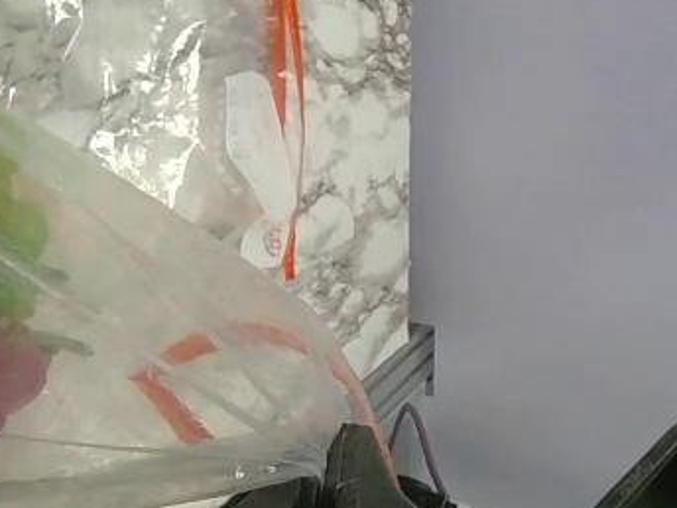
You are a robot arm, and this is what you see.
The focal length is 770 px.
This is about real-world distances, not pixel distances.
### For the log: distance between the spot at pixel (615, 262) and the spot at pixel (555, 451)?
23.4 cm

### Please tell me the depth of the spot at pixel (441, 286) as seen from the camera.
86.1 cm

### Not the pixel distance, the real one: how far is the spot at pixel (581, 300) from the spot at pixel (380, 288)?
20.8 cm

